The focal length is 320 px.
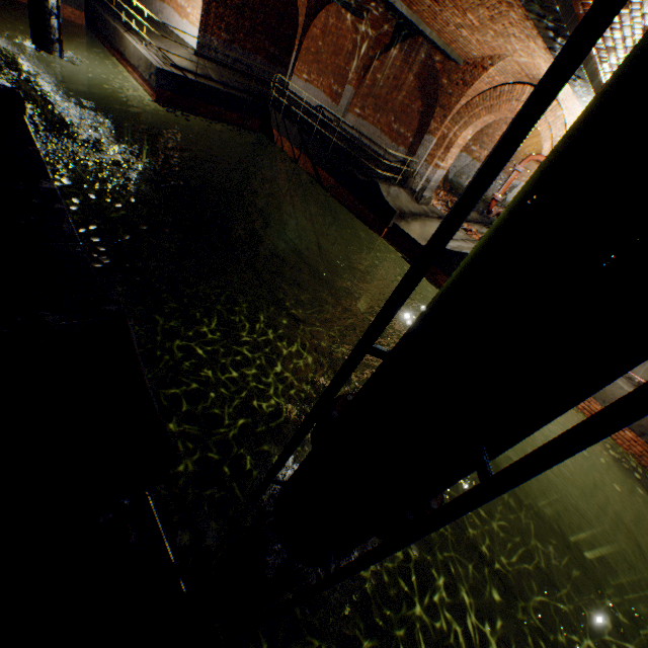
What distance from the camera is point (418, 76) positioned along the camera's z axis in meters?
12.5

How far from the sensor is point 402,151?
1345cm

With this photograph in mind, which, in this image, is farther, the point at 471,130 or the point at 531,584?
the point at 471,130

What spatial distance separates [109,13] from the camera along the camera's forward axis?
615 inches

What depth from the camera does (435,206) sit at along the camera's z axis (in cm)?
1500

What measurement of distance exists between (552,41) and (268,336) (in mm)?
10138

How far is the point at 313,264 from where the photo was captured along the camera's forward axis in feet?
49.1

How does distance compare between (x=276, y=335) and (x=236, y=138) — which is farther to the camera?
(x=236, y=138)

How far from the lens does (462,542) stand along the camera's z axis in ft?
29.6

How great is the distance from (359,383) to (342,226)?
21.3 ft

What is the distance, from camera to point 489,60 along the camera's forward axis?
9.40 meters

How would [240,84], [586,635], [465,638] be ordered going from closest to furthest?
[465,638]
[586,635]
[240,84]

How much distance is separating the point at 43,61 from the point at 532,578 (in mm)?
23126

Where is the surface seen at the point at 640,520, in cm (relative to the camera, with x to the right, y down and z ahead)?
(805, 501, 824)

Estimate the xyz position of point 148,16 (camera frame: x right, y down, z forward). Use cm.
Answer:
(-894, -1563, 1648)

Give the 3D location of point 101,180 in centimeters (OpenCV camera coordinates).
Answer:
(-970, -626, 1415)

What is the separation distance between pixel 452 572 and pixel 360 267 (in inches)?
398

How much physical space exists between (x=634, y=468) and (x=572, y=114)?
30.6 feet

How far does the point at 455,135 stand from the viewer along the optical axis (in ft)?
39.1

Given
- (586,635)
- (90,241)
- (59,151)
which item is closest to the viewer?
(586,635)

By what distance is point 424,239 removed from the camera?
456 inches

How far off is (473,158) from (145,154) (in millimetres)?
15528

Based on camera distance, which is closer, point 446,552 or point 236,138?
point 446,552
